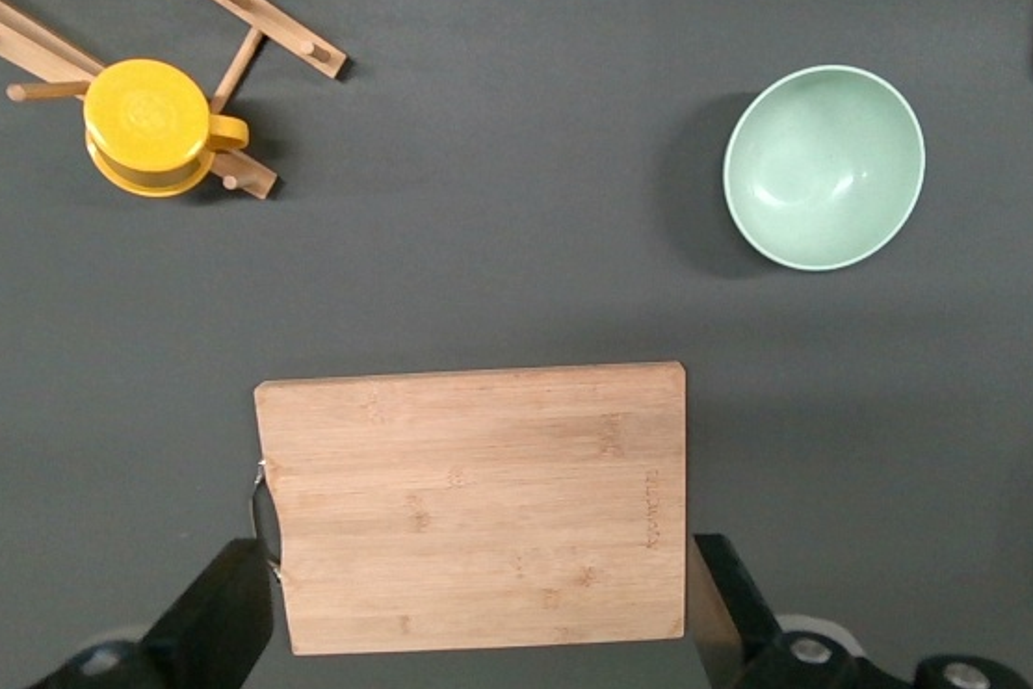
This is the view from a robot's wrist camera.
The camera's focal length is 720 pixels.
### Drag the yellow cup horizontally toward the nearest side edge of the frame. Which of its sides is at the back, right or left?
right

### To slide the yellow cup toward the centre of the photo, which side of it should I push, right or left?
left

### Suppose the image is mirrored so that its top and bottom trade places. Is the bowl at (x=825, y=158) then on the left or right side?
right

